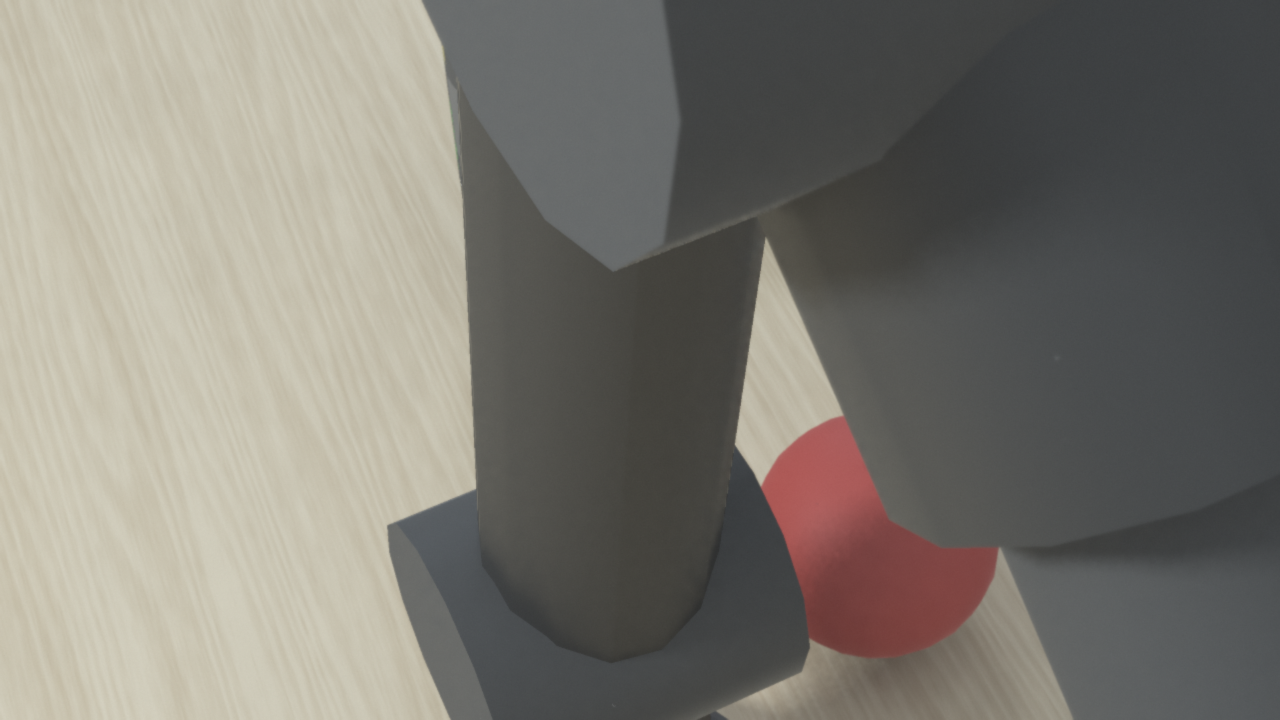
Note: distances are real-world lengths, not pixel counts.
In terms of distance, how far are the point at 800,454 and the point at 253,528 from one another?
0.201 meters

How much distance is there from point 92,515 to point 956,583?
12.03 inches

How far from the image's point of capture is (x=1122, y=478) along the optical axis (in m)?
0.192

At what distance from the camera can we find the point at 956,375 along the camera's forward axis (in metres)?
0.195

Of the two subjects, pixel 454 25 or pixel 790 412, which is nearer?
pixel 454 25

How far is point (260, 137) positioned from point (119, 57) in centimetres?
8.2

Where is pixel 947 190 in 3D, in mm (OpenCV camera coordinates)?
(25, -14, 187)

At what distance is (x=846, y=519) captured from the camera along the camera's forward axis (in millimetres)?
698

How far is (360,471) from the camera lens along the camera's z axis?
804 mm

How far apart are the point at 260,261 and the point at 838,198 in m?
0.697

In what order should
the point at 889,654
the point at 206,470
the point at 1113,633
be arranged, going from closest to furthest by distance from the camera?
the point at 1113,633
the point at 889,654
the point at 206,470

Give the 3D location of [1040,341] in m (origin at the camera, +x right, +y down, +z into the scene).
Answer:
(0.034, -0.002, 0.190)

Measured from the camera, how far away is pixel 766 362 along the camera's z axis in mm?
831

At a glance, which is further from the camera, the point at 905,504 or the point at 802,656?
the point at 802,656

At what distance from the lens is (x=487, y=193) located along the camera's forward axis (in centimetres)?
40.4

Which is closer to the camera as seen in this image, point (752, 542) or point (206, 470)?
point (752, 542)

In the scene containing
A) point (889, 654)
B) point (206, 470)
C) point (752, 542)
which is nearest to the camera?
point (752, 542)

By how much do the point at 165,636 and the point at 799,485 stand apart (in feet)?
0.730

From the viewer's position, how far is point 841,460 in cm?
70.9

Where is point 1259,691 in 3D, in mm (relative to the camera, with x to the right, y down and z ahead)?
(56, 30, 205)

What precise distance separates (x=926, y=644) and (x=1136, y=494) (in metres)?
0.535

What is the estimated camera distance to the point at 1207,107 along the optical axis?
0.183 meters

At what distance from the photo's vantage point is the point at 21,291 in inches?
34.08
